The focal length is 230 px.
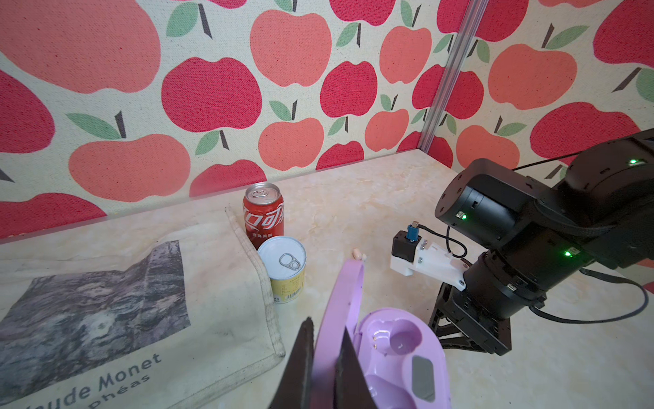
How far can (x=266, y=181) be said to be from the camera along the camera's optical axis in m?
0.62

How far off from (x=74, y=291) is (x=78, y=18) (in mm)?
352

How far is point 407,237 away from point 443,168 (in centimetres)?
55.9

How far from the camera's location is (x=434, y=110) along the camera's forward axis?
80.7 cm

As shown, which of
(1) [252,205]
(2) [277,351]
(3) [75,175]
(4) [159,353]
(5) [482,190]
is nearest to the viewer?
(5) [482,190]

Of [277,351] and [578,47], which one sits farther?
[578,47]

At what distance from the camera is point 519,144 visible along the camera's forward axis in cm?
63.6

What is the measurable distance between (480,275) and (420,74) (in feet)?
2.17

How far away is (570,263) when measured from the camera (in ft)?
0.61

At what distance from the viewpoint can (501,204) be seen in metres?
0.20

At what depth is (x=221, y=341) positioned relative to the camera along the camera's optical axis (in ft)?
0.87

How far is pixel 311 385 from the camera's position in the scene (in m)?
0.07

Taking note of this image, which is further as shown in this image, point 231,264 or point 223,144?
point 223,144

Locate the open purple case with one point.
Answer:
(396, 353)

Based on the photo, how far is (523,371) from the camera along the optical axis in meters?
0.32

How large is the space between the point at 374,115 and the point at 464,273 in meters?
0.55

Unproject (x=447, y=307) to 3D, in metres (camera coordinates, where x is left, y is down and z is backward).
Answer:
(-0.136, 0.109, -0.249)

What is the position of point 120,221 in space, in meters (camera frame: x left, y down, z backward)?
(0.384, 0.037, -0.434)
